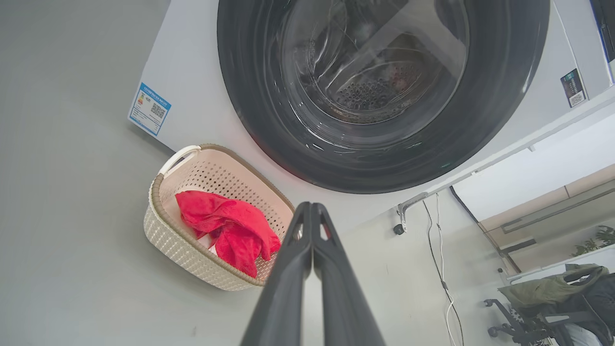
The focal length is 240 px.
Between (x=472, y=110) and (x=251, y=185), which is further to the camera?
(x=251, y=185)

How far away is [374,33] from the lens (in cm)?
37.4

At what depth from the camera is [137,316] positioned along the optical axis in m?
0.355

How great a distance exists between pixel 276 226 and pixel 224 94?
290 mm

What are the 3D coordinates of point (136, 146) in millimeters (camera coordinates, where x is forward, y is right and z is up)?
(501, -365, 47)

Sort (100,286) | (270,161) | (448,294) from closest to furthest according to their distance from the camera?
(100,286), (270,161), (448,294)

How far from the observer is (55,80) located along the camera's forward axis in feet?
1.472

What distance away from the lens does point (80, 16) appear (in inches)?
22.43

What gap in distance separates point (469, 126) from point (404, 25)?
18.5 cm

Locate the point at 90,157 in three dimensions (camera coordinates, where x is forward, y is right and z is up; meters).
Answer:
(0.426, -0.401, 0.021)

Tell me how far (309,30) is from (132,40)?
58.9 centimetres

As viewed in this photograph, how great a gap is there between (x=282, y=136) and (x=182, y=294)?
329 mm

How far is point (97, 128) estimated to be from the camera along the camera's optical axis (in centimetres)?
46.3

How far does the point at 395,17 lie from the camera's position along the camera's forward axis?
0.354 metres

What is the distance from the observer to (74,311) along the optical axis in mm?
308

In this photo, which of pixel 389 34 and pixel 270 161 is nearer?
pixel 389 34

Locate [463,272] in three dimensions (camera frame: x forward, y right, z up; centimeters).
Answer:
(166.5, 110.5, -73.7)

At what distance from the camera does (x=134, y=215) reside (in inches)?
16.83

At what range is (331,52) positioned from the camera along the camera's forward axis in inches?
15.89

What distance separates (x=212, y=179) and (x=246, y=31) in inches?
12.22

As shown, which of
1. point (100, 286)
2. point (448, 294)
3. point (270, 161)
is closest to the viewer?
point (100, 286)

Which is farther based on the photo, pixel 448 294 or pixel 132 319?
pixel 448 294

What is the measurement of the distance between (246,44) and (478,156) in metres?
0.443
